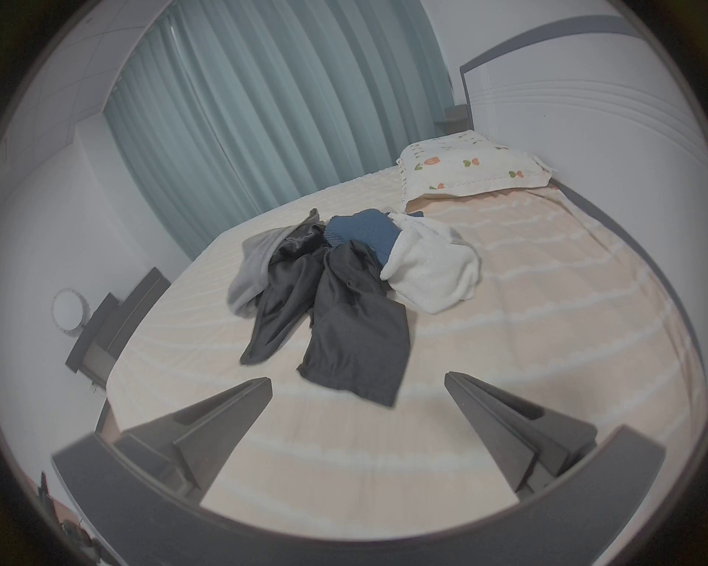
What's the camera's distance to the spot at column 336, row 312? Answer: From the look of it, the spot at column 336, row 312 is 10.5 inches from the camera.
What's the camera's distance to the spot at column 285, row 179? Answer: From the look of it, the spot at column 285, row 179 is 53.3 inches from the camera.
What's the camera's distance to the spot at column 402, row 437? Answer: From the look of it, the spot at column 402, row 437 is 6.3 inches from the camera.
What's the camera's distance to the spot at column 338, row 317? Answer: From the look of it, the spot at column 338, row 317 is 10.4 inches from the camera.
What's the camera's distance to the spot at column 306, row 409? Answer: From the look of it, the spot at column 306, row 409 is 8.5 inches from the camera.
